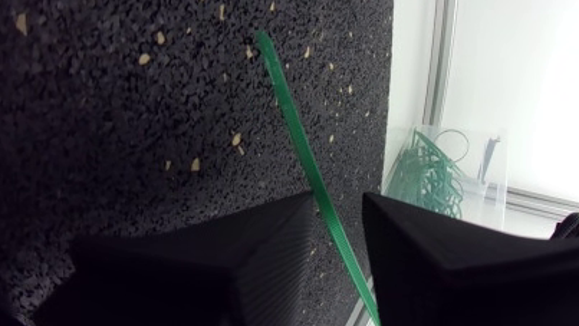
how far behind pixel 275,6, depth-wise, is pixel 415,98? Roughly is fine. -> approx. 43 cm
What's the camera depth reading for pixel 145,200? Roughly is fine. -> approx. 9 cm
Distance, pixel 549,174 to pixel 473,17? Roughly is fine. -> approx. 44 cm
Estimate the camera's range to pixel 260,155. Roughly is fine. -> approx. 14 cm
